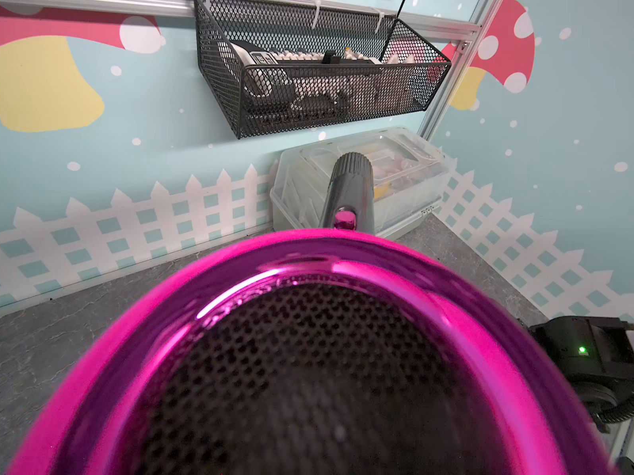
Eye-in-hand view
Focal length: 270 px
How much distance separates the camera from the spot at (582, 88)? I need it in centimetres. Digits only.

54.3

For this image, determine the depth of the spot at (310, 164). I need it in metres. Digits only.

0.495

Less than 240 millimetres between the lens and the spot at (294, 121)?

nope

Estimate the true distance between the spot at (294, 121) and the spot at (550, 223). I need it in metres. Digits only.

0.687

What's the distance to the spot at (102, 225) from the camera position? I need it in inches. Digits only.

18.4

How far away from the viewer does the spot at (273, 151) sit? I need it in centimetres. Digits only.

57.4

